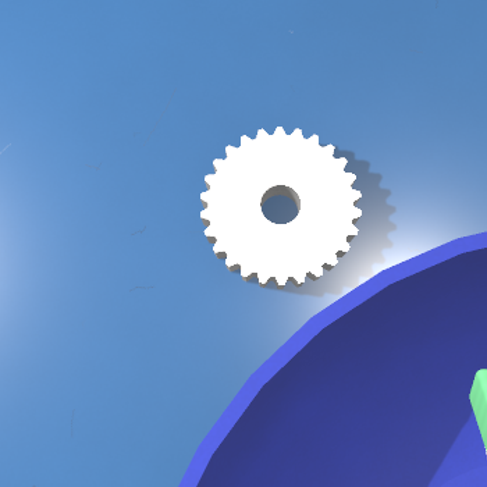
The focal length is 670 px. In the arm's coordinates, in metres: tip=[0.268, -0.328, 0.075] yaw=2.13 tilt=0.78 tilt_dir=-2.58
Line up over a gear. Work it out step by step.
Gear: at (290, 178)
Spot straight below the gripper: (232, 370)
Error right in the image: about 0.015 m
Error up in the image: about 0.051 m
Image right, in the arm's axes = (cos(yaw), sin(yaw)) = (cos(2.13), sin(2.13)) = (-0.531, 0.848)
Image up, in the arm's axes = (-sin(yaw), cos(yaw)) = (-0.848, -0.531)
Move = error right * image right + error up * image up = 0.015 * (-0.531, 0.848) + 0.051 * (-0.848, -0.531) = (-0.051, -0.014) m
Target = tip + move = (0.268, -0.328) + (-0.051, -0.014) = (0.217, -0.342) m
Distance to move = sqrt((-0.051)^2 + (-0.014)^2) = 0.053 m
Lined up before moving (within 0.02 m)? 0.053 >= 0.02, so no
